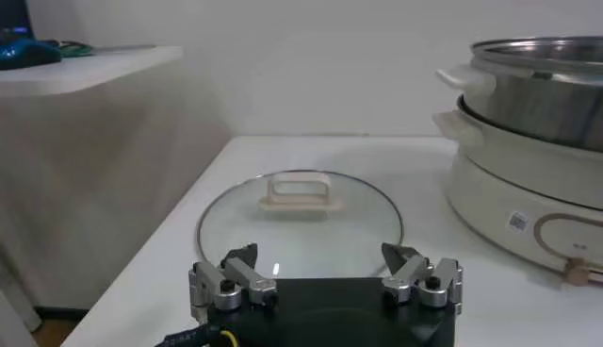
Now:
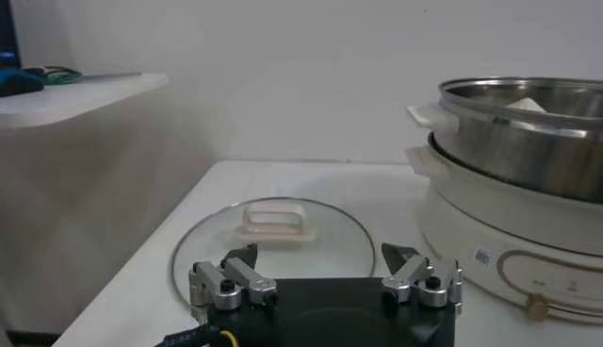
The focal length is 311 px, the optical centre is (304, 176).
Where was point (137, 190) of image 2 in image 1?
[154, 168]
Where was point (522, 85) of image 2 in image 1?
[560, 45]
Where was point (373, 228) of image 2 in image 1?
[399, 200]
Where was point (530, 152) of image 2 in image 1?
[579, 107]
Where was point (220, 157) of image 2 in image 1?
[237, 133]
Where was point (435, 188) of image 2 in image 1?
[465, 153]
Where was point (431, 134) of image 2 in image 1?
[461, 98]
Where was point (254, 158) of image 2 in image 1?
[271, 133]
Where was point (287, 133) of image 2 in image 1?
[304, 106]
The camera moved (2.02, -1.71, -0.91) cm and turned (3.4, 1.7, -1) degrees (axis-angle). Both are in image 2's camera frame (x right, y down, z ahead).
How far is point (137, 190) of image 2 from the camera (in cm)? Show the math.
In image 1: (154, 168)
Lens distortion: small
Corrected for the turn = (154, 168) rotated by (-3.4, -1.7, 1) degrees = (142, 184)
Shift in y = 184 − 190 = -6 px, too small to triangulate
Depth by eye ≈ 81.9 cm
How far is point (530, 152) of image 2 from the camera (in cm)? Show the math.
In image 1: (579, 107)
Lens distortion: small
Corrected for the turn = (579, 107) rotated by (-3.4, -1.7, 1) degrees = (561, 132)
Shift in x = 561 − 530 = 31 px
Pixels from centre = 561 − 304 = 257 px
Depth = (focal length × move right − pixels from centre × move ahead) ÷ shift = (311 × 2.02 − 257 × (-0.91)) ÷ 31 = (628.22 − (-233.87)) ÷ 31 = 862.09 ÷ 31 = 27.8 cm
